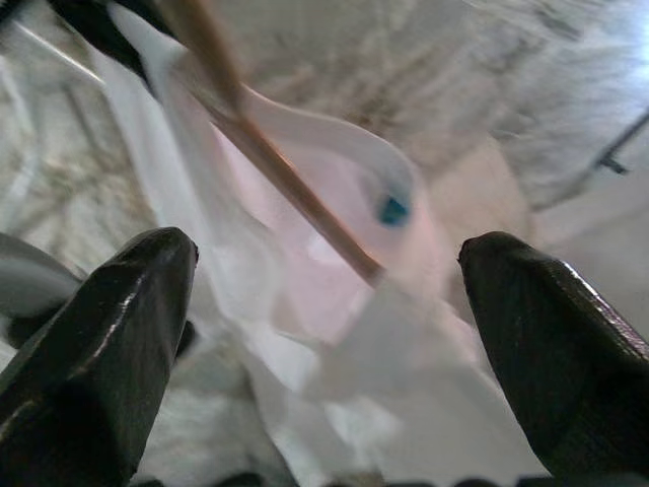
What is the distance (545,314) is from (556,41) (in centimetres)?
144.0

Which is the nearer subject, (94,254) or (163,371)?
(163,371)

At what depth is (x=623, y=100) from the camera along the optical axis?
3.568 ft

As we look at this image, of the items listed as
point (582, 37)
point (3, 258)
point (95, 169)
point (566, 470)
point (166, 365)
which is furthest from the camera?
point (582, 37)

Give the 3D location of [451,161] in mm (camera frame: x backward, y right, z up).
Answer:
(-988, 308, 187)

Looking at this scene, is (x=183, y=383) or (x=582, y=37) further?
(x=582, y=37)

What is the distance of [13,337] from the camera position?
43.8cm

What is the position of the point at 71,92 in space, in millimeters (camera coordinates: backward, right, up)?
(-1082, -675, 390)

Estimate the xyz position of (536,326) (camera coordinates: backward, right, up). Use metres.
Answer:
(-0.071, 0.037, -0.015)

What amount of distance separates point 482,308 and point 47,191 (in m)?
1.101

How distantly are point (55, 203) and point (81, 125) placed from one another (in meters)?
0.229

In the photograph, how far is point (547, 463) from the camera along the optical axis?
68 millimetres

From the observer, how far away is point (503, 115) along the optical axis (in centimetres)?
105.9

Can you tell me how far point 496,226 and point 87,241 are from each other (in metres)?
0.908

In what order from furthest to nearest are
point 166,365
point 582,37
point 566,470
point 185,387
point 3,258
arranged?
1. point 582,37
2. point 185,387
3. point 3,258
4. point 166,365
5. point 566,470

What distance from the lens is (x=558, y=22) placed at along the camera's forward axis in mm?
1246

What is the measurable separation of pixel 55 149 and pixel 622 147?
1397mm

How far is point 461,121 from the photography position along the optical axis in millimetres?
1048

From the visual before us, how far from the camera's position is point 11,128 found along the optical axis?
1024 mm

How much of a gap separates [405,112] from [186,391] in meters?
0.826

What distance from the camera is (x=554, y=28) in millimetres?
1233

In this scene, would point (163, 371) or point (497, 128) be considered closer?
point (163, 371)

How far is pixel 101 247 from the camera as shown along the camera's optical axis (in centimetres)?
89.1
